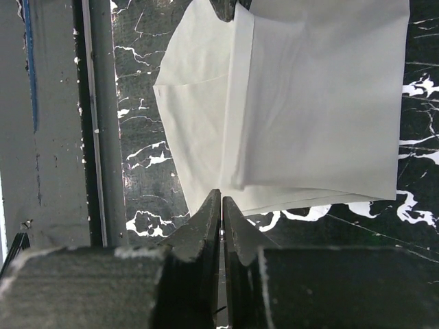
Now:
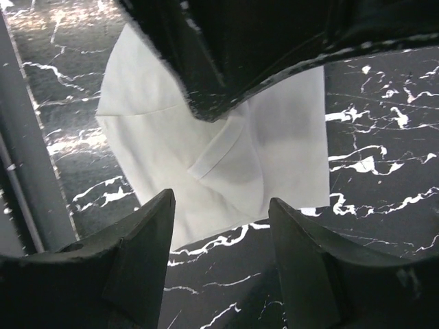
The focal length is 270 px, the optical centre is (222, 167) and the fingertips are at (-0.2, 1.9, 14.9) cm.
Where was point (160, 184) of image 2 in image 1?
[195, 152]
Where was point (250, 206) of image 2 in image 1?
[285, 189]
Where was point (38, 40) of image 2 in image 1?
[127, 29]
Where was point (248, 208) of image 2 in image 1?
[282, 191]
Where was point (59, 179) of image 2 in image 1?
[120, 140]
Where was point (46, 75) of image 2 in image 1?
[127, 54]
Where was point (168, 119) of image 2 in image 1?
[210, 90]
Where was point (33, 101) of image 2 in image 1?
[115, 75]
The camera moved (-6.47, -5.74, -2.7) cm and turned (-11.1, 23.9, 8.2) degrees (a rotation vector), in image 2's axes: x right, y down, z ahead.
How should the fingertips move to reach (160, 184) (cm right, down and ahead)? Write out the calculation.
In image 1: (195, 152)
Lens distortion: small
Without the rotation = (195, 152) rotated by (11.1, -23.9, -8.2) degrees = (59, 105)
Disparity in x = 59 − 160 = -101 px
Pixels from centre = 59 − 222 = -163 px
Depth = (focal length × move right − pixels from centre × move ahead) / disparity = (270 × (-6.47) − (-163) × (-2.7)) / (-101) = (-1746.9 − 440.1) / (-101) = -2187 / (-101) = 21.7 cm
Right of the camera = (x − centre x) × depth / focal length = (160 − 222) × 21.7 / 270 = -5.0 cm
Down from the camera = (y − centre y) × depth / focal length = (184 − 167) × 21.7 / 270 = 1.4 cm
From the fingertips = (right, down, depth) − fingertips = (-5.0, 1.4, 21.7) − (-0.2, 1.9, 14.9) = (-4.8, -0.5, 6.8) cm
If I closed now, would that point be between the fingertips? no
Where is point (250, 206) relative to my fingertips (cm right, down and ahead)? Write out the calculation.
In image 1: (285, 189)
Lens distortion: small
Without the rotation = (285, 189) rotated by (11.1, -23.9, -8.2) degrees = (169, 135)
Disparity in x = 169 − 250 = -81 px
Pixels from centre = 169 − 222 = -53 px
Depth = (focal length × move right − pixels from centre × move ahead) / disparity = (270 × (-6.47) − (-53) × (-2.7)) / (-81) = (-1746.9 − 143.1) / (-81) = -1890 / (-81) = 23.3 cm
Right of the camera = (x − centre x) × depth / focal length = (250 − 222) × 23.3 / 270 = 2.4 cm
Down from the camera = (y − centre y) × depth / focal length = (206 − 167) × 23.3 / 270 = 3.4 cm
From the fingertips = (right, down, depth) − fingertips = (2.4, 3.4, 23.3) − (-0.2, 1.9, 14.9) = (2.6, 1.5, 8.4) cm
If I closed now, would that point be between the fingertips? no
